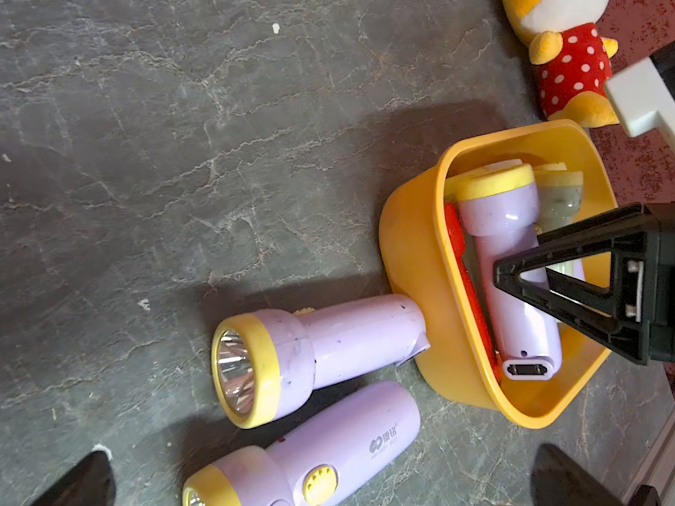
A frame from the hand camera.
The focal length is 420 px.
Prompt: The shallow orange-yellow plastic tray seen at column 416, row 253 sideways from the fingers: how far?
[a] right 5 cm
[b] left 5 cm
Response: a

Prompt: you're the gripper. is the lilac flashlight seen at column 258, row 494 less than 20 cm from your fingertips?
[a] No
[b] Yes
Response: b

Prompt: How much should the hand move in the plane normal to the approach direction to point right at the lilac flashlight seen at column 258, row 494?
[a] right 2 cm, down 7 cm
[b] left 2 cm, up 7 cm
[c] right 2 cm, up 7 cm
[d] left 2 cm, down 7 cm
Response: d

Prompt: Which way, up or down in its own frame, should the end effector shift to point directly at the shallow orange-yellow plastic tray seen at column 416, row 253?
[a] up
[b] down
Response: b

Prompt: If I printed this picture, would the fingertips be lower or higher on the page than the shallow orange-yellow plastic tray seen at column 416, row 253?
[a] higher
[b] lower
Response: b

